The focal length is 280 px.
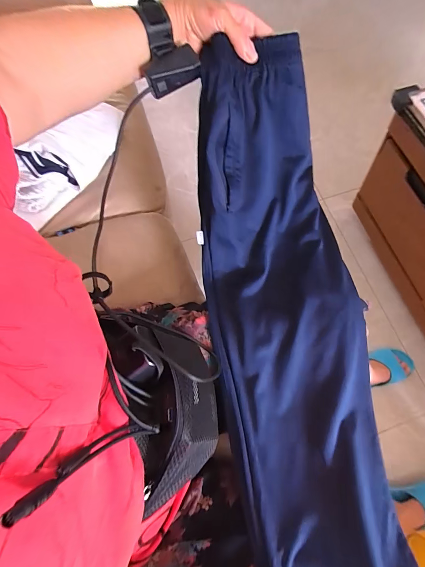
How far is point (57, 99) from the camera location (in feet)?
1.186

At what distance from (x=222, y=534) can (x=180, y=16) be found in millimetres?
643

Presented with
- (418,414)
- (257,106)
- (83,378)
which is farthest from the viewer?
(418,414)

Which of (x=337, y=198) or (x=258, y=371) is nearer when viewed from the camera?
(x=258, y=371)

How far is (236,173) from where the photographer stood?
45.0cm

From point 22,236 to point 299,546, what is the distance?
44.3cm

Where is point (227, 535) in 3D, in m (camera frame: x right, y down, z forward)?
(0.021, 0.305, 0.307)

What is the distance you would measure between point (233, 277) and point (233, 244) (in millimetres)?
53

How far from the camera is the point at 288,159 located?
452 millimetres

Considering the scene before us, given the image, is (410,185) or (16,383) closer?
(16,383)

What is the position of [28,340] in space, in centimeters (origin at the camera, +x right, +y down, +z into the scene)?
(-11.9, 4.1, 20.7)

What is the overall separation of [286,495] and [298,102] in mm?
548

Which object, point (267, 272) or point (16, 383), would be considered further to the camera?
point (267, 272)

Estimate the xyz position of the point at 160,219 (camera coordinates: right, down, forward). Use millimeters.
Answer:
(-100, -130, 650)

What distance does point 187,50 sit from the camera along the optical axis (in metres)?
0.402

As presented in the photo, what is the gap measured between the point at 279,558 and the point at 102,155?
73.3 centimetres

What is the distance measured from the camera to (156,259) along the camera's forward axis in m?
0.581

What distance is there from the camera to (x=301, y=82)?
41.3cm

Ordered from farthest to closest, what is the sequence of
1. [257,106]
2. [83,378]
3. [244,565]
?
[257,106]
[244,565]
[83,378]

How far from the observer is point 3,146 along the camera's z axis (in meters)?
0.287

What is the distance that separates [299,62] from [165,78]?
18.3 centimetres

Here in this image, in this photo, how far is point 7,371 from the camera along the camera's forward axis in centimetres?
18.9

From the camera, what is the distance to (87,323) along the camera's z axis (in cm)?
25.8
